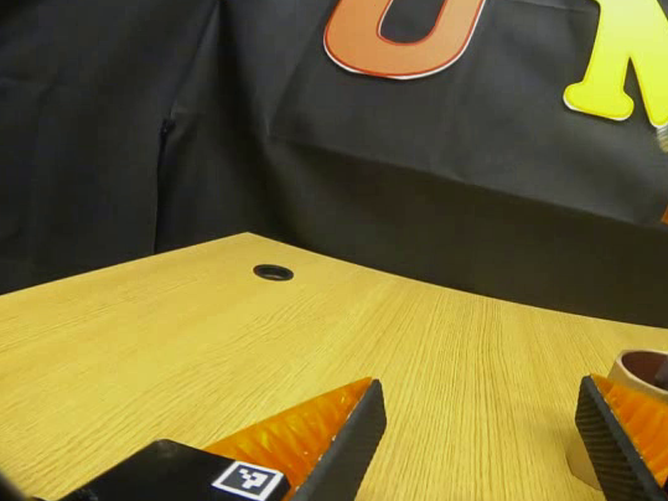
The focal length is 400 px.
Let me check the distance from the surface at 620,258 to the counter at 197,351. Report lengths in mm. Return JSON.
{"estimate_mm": 563}
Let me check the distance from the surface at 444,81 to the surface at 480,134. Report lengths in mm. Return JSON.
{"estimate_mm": 116}
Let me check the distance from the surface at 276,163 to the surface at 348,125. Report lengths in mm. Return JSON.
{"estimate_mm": 141}
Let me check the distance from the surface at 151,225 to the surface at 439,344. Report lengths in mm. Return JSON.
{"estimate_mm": 587}
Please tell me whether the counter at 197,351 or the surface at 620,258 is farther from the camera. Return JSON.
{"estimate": "surface at 620,258"}
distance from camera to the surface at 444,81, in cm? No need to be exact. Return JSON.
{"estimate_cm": 55}
